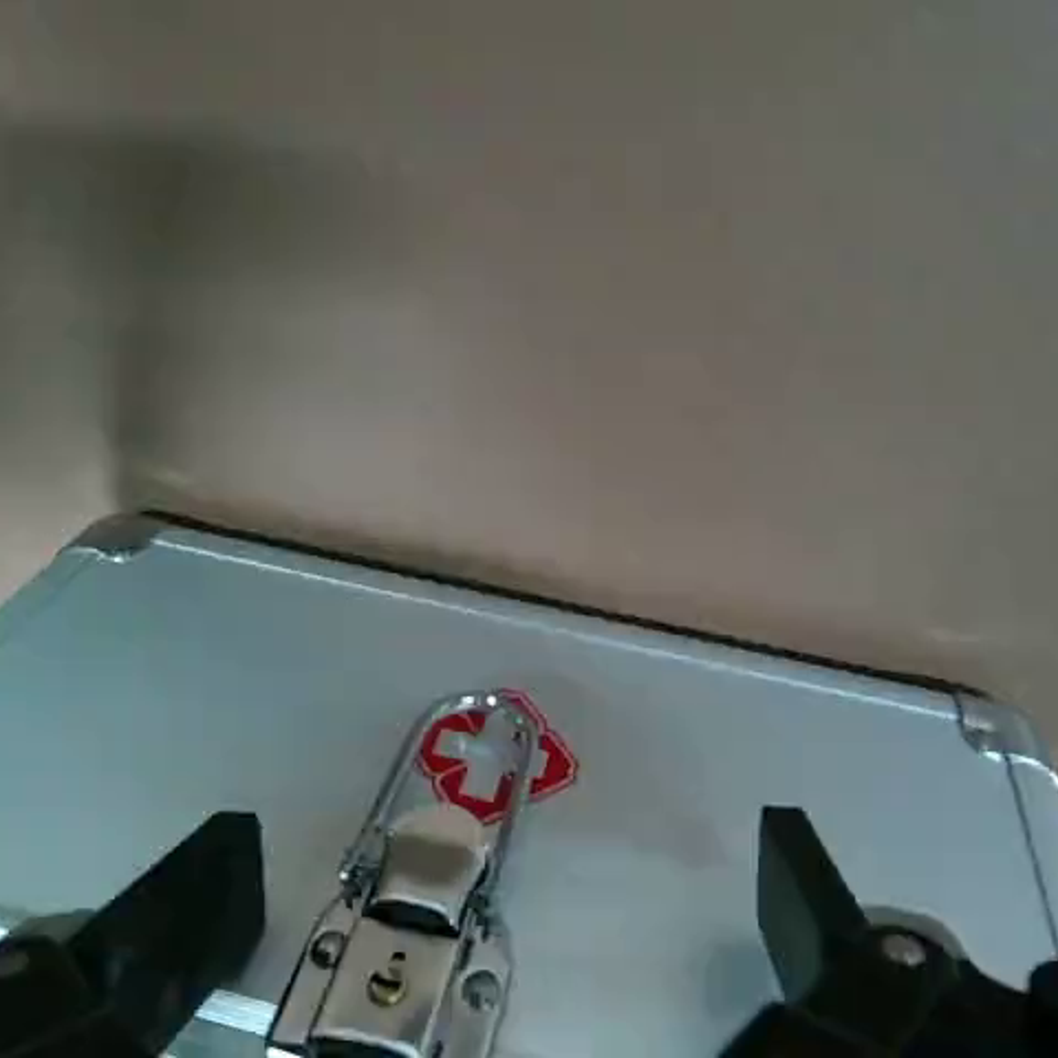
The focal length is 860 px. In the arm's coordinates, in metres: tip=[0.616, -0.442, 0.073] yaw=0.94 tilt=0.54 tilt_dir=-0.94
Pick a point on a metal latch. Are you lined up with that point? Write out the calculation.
Metal latch: at (413, 918)
Going straight down, the gripper lands at: (514, 818)
Error right in the picture ≈ -0.010 m
Error up in the picture ≈ 0.004 m
Picture right, in the arm's axes = (cos(yaw), sin(yaw)) = (cos(0.94), sin(0.94)) = (0.590, 0.808)
Picture up, in the arm's axes = (-sin(yaw), cos(yaw)) = (-0.808, 0.590)
Move = error right × picture right + error up × picture up = -0.010 × (0.590, 0.808) + 0.004 × (-0.808, 0.590) = (-0.009, -0.006) m
Goal = tip + move = (0.616, -0.442) + (-0.009, -0.006) = (0.607, -0.448) m
Length of the move = √((-0.009)² + (-0.006)²) = 0.011 m
Lined up (within 0.02 m)? 0.011 < 0.02, so yes
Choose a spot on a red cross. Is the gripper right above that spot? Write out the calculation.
Red cross: at (492, 752)
Going straight down, the gripper lands at: (514, 818)
Error right in the picture ≈ -0.008 m
Error up in the picture ≈ -0.002 m
Picture right, in the arm's axes = (cos(yaw), sin(yaw)) = (cos(0.94), sin(0.94)) = (0.590, 0.808)
Picture up, in the arm's axes = (-sin(yaw), cos(yaw)) = (-0.808, 0.590)
Move = error right × picture right + error up × picture up = -0.008 × (0.590, 0.808) + (-0.002) × (-0.808, 0.590) = (-0.003, -0.008) m
Goal = tip + move = (0.616, -0.442) + (-0.003, -0.008) = (0.613, -0.450) m
Length of the move = √((-0.003)² + (-0.008)²) = 0.009 m
Lined up (within 0.02 m)? 0.009 < 0.02, so yes
